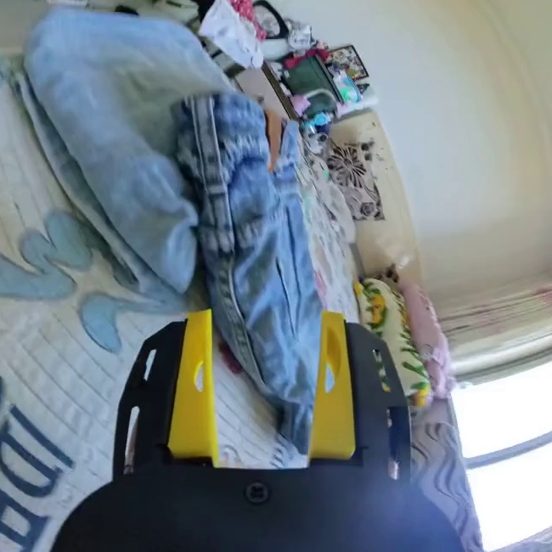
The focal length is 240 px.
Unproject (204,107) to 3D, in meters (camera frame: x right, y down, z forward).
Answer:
(-0.049, -0.122, 0.143)

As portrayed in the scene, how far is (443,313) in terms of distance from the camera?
6.119ft

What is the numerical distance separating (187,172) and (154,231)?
2.16 inches

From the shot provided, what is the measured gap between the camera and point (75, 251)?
124mm

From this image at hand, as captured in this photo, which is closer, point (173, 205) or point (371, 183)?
point (173, 205)

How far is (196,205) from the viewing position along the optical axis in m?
0.164

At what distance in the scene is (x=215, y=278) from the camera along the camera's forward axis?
191 millimetres

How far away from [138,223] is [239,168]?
8.7 centimetres

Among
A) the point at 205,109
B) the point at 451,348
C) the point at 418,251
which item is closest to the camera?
the point at 205,109

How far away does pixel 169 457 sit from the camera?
0.051m

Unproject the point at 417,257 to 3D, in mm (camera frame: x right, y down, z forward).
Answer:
(1275, -191, 1945)

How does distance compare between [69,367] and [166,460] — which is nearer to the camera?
[166,460]

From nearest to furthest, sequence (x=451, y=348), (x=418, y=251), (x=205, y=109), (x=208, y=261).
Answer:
(x=205, y=109), (x=208, y=261), (x=451, y=348), (x=418, y=251)

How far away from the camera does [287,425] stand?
0.855 feet

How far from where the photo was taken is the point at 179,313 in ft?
0.614

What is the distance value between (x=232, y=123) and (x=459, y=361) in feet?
7.021

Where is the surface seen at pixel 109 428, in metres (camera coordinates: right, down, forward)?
(-0.099, 0.088, 0.100)

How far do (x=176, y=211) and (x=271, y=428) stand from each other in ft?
0.817

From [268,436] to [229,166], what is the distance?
272mm

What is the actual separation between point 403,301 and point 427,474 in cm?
113.7

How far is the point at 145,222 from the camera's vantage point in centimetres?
12.9

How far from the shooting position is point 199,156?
155 mm

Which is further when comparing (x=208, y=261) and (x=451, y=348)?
(x=451, y=348)
